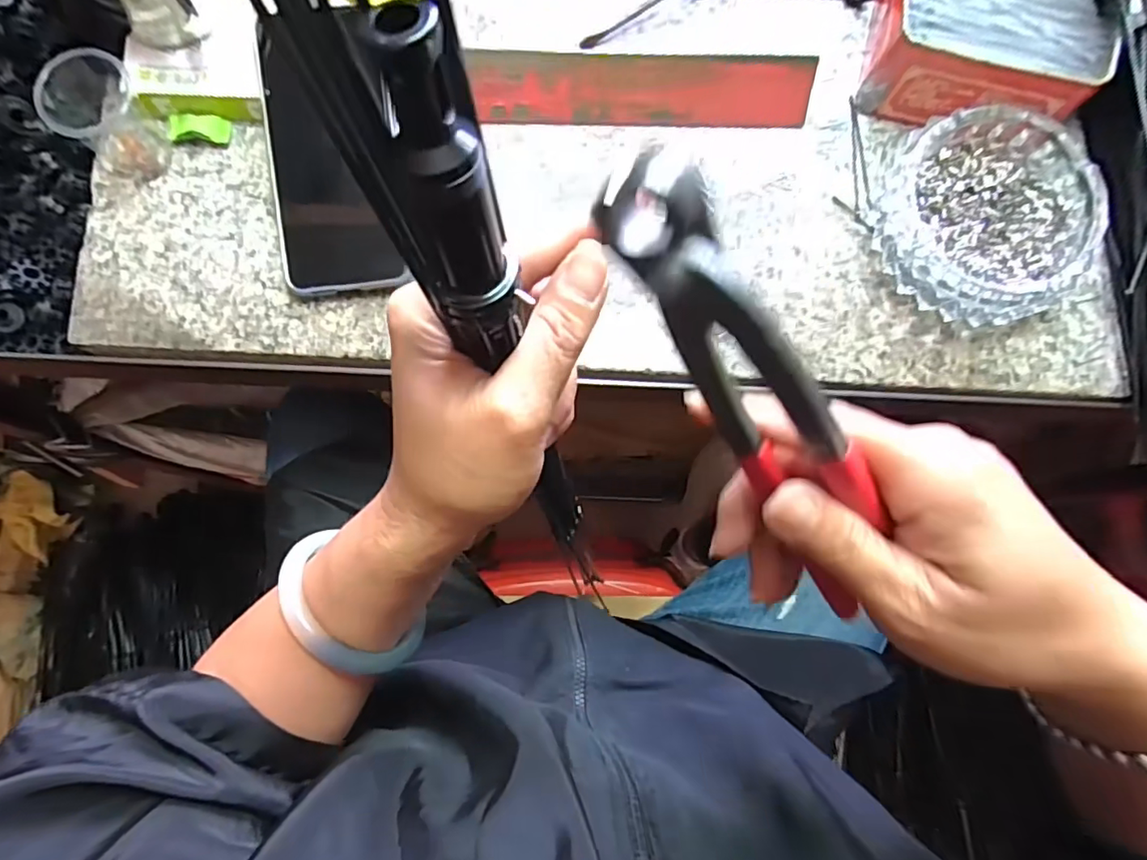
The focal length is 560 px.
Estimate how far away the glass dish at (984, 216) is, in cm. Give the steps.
Opposite edges: (862, 216), (1108, 216)
Real size ≈ 14.4 cm
Apparent size = 1108 - 862 = 246 px
Depth = focal length × real size / apparent size = 560 × 14.4 / 246 = 32.8 cm
